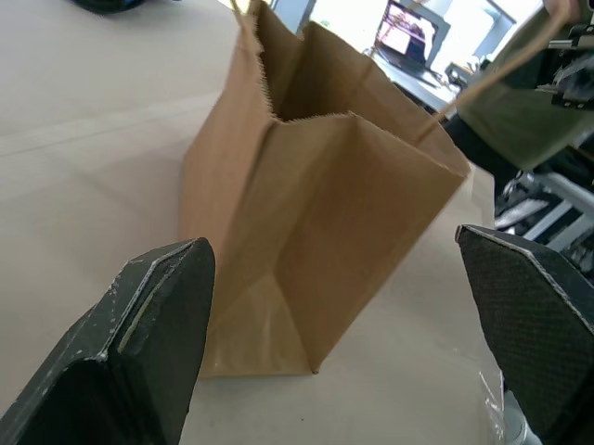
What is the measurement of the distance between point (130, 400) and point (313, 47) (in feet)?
0.757

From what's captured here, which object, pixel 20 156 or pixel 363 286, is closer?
pixel 363 286

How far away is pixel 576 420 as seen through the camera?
60 millimetres

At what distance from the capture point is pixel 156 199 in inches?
11.17

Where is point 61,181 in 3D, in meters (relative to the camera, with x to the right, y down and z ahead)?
(-0.165, -0.030, 0.258)

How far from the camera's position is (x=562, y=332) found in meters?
0.063

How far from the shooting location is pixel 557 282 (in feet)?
0.213

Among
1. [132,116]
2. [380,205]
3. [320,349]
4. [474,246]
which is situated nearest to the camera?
[474,246]

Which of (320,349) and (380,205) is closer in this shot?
(380,205)

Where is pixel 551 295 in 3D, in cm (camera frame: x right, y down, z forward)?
(4.6, 1.3, 6.5)

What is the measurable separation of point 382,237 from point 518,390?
0.324 ft

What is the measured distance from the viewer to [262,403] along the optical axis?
0.199 m

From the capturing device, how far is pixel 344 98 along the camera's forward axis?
22.7 cm

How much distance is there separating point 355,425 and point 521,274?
17.6 cm

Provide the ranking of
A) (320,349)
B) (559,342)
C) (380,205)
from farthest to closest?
(320,349)
(380,205)
(559,342)

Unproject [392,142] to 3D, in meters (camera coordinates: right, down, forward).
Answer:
(0.039, -0.033, 0.149)

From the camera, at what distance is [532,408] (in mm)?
69

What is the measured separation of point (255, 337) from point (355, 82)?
167 millimetres

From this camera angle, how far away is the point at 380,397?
233mm

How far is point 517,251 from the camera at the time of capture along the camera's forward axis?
0.243 ft

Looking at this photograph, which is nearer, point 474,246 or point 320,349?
point 474,246

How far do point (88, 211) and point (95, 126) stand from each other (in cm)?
11.0
